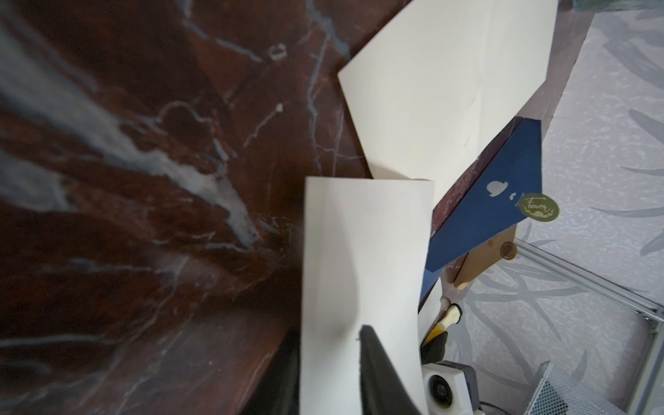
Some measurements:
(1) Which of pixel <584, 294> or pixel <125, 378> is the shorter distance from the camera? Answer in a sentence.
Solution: Pretty sure it's pixel <125, 378>.
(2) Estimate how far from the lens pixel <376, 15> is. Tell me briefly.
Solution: Roughly 0.077m.
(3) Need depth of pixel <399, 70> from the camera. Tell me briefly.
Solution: 0.094m or so.
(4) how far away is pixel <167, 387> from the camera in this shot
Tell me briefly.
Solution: Looks like 0.082m.
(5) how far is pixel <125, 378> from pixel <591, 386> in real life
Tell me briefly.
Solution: Estimated: 0.925m.
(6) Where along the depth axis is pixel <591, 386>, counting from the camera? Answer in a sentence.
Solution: It's 0.563m away.
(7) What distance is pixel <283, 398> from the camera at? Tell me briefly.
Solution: About 0.064m from the camera.
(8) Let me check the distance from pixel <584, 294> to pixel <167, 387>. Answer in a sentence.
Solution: I'd say 0.977m.
